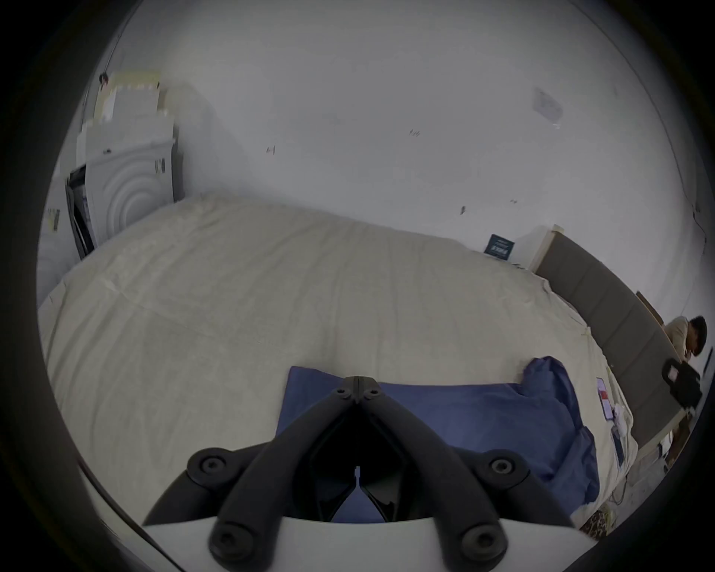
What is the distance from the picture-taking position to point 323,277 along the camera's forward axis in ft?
1.58

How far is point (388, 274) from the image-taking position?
0.57m

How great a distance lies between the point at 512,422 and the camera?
0.26 m

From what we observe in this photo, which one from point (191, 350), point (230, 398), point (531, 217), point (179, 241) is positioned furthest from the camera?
point (531, 217)

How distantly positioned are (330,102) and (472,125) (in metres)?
0.65

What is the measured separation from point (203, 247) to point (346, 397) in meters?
0.60

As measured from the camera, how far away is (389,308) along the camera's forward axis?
44.7cm

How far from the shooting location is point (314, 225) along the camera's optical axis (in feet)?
2.46

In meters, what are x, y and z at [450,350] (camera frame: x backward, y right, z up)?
(-0.382, 0.184, -0.127)

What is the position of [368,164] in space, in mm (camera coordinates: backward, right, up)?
(-846, 45, 552)

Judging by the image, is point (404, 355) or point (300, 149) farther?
point (300, 149)

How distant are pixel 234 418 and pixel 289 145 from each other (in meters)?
1.03

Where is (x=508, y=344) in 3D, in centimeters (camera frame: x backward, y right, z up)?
(-42.9, 37.7, -14.4)

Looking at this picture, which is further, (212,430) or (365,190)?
(365,190)

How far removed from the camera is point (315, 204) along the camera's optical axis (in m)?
0.96

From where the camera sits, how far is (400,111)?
2.281ft

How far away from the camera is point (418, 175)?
33.64 inches

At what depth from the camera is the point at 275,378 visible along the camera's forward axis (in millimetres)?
267

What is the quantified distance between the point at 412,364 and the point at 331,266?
1.028ft

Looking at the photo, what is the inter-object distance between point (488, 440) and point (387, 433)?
0.32 meters

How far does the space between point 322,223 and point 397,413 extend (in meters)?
0.79

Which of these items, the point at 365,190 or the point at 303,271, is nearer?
the point at 303,271

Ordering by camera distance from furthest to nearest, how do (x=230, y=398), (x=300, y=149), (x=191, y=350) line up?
(x=300, y=149)
(x=191, y=350)
(x=230, y=398)
